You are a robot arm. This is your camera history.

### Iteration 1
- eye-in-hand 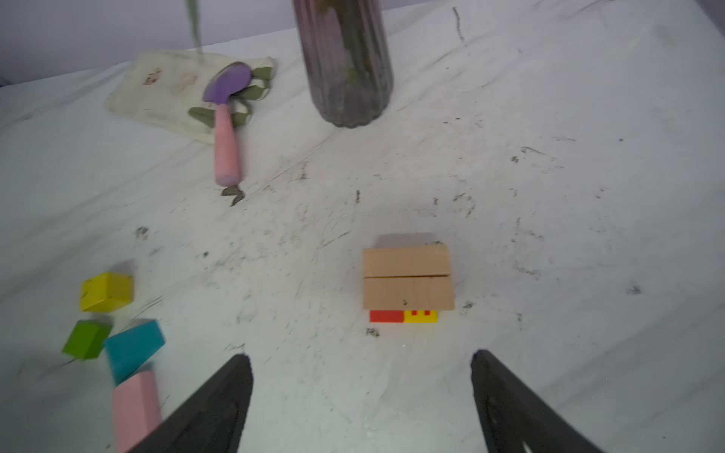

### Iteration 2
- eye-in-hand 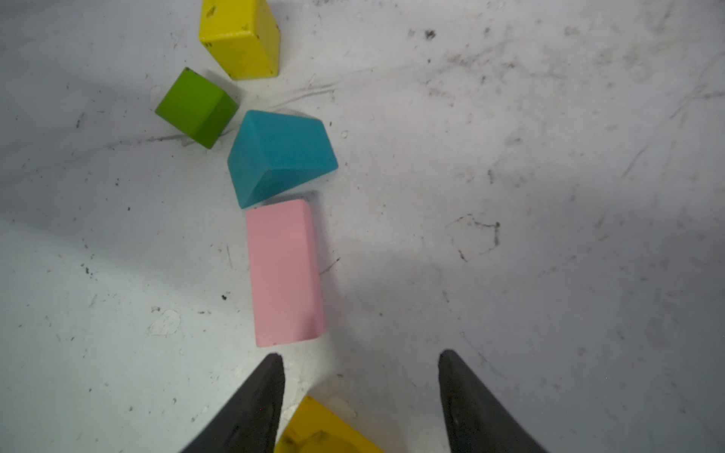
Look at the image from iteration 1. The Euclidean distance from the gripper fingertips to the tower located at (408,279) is 5 inches.
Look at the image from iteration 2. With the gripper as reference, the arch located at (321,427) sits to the left.
